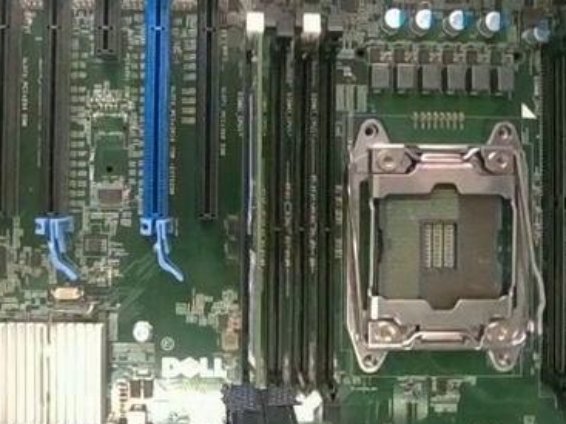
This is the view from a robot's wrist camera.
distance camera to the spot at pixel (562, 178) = 26.4 cm
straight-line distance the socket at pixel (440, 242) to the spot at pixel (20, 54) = 19.0 cm
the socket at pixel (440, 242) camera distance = 25.9 cm
